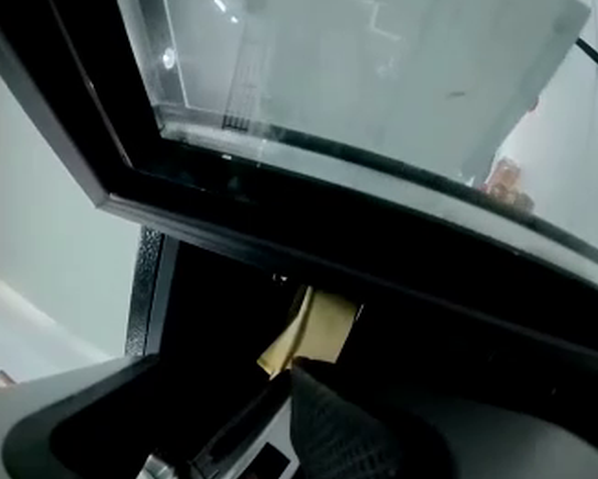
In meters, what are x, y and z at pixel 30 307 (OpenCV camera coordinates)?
(-1.329, 0.374, 0.964)

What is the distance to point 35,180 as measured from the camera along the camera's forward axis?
81.9 centimetres

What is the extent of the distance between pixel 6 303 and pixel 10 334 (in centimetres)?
22.6

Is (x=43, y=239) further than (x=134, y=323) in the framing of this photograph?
Yes

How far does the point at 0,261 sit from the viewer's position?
3.053ft

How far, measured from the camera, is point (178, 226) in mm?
98

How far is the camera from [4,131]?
76.5 cm

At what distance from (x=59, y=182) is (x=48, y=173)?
0.258ft

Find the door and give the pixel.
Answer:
[375,41]

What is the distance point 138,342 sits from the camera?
185 mm

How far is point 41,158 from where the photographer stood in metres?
0.796

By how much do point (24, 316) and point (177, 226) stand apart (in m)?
1.554

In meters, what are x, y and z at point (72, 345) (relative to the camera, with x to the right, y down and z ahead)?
(-0.987, 0.505, 0.933)

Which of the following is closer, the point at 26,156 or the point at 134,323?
the point at 134,323

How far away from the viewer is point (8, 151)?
31.03 inches

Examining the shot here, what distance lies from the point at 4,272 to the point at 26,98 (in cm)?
173.0

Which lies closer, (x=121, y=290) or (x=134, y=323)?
(x=134, y=323)

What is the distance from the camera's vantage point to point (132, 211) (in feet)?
0.320
